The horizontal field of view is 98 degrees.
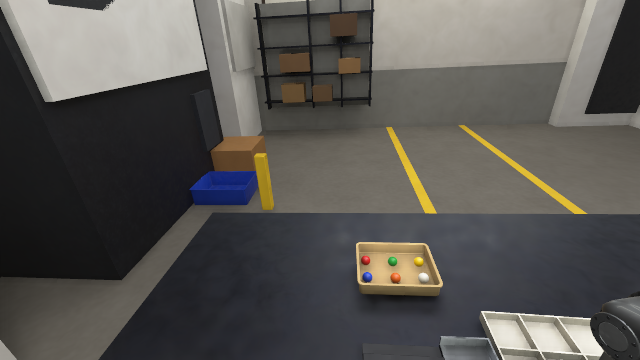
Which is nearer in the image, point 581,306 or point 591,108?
point 581,306

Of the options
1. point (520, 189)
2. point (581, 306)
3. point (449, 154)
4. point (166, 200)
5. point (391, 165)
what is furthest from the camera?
point (449, 154)

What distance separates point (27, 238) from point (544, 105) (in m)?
6.408

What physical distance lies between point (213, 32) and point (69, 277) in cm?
304.9

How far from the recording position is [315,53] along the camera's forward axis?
433.9cm

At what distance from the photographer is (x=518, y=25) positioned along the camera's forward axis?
4.151 m

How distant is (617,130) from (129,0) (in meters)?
6.230

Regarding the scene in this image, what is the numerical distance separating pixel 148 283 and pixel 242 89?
3.100 meters

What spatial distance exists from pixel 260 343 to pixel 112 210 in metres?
1.803

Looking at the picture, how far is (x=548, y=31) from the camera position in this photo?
4.153 meters

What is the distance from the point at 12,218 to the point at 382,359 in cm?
240.5

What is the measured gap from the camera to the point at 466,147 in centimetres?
389.0

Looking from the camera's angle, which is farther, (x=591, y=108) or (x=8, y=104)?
(x=591, y=108)

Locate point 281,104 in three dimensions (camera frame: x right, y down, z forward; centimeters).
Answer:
(-64.8, -127.0, 473.1)

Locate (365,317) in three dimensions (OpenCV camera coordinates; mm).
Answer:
(102, 308, 630)

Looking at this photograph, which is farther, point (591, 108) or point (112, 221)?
point (591, 108)

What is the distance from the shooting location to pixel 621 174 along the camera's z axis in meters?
2.962

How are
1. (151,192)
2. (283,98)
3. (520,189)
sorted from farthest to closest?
(283,98) > (520,189) > (151,192)

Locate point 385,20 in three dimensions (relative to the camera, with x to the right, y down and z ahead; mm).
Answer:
(993, -2419, 4265)

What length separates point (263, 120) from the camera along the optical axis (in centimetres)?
508.6

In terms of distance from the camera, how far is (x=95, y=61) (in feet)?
5.568

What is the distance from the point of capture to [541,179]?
9.681ft

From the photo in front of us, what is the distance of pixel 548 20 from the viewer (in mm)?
4093
